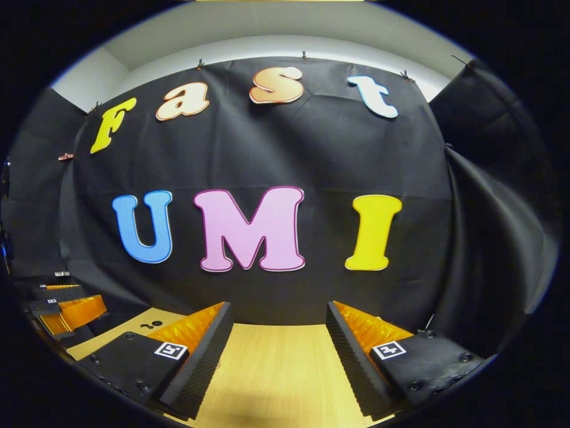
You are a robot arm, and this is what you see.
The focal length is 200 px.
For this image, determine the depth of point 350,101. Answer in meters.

Close to 0.584 meters.

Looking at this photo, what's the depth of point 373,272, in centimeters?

61.8 centimeters.

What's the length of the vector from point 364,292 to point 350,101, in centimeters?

Looks like 83.2 centimeters.

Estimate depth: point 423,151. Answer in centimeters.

Roughly 58.0 centimeters from the viewpoint.

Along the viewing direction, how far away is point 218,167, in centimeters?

Looks like 59.0 centimeters.

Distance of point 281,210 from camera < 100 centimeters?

yep

